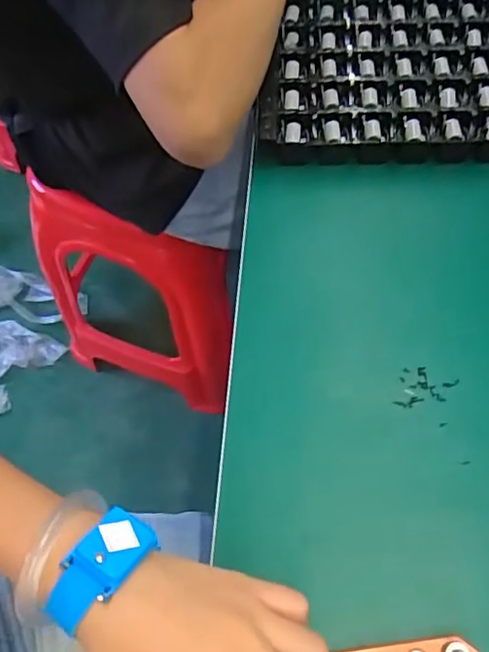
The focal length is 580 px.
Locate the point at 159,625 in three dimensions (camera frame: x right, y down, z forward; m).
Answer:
(-0.038, 0.133, 0.252)

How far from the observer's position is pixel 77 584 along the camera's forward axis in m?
0.259

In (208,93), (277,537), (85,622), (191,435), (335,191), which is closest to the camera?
(85,622)

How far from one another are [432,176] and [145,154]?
1.037 ft

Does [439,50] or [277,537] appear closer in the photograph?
[277,537]

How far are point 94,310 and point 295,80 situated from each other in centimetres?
87.9

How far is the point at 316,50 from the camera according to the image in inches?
20.99

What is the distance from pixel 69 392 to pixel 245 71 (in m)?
0.923

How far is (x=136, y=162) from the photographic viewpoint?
26.16 inches

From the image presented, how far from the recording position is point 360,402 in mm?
391

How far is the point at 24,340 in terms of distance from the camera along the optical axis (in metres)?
1.209

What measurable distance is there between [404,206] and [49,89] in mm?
401

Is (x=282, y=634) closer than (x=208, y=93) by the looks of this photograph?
Yes

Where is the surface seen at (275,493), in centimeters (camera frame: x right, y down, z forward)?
(2.0, 10.9, 36.8)

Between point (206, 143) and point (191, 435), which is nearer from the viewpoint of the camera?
point (206, 143)

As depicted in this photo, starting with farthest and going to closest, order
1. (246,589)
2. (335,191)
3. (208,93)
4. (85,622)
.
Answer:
(335,191) → (208,93) → (246,589) → (85,622)

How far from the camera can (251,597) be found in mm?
281

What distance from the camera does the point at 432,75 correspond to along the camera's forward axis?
1.674ft

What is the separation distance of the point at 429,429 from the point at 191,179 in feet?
1.371

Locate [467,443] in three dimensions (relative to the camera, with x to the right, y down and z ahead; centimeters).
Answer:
(14.6, 7.8, 37.5)

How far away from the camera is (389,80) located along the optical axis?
51.5cm

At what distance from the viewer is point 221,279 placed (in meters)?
0.951

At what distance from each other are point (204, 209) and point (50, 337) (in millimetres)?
629
